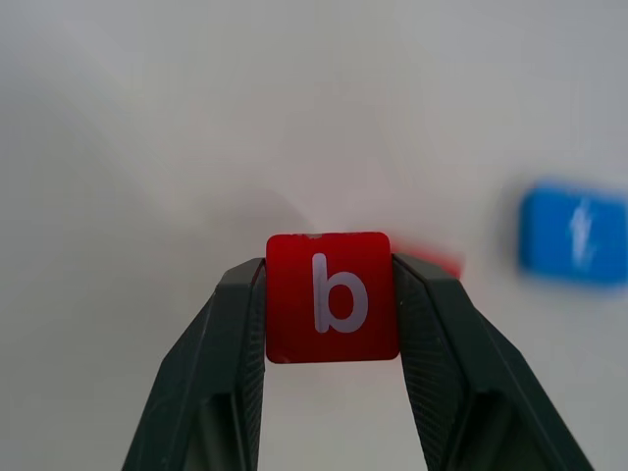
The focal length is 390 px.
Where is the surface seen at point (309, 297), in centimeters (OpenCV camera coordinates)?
(0.0, 1.5, 9.3)

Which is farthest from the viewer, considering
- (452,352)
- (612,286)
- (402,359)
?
(612,286)

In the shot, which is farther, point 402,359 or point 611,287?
point 611,287

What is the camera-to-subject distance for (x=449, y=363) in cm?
6.2

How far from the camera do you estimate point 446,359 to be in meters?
0.063

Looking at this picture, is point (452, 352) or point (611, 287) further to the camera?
point (611, 287)

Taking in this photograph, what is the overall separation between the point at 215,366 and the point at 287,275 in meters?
0.036

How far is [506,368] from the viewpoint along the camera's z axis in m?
0.061

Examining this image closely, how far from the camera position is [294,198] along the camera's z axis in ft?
0.530

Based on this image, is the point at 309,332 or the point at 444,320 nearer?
the point at 444,320

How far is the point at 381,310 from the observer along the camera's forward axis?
0.091m

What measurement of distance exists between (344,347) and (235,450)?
1.38 inches

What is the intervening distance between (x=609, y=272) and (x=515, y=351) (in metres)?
0.110

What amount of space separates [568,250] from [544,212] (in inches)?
0.66

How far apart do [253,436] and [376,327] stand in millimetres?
37

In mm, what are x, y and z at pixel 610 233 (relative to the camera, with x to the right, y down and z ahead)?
(114, -1, 144)

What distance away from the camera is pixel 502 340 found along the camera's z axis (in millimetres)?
64

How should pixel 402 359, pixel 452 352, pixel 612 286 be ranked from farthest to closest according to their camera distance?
pixel 612 286
pixel 402 359
pixel 452 352

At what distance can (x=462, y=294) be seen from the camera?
2.79 inches

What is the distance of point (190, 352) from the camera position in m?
0.064

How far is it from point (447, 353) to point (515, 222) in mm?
114

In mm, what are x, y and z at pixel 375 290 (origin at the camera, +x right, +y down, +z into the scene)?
(16, 13, 92)

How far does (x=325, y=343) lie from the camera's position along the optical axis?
0.091m
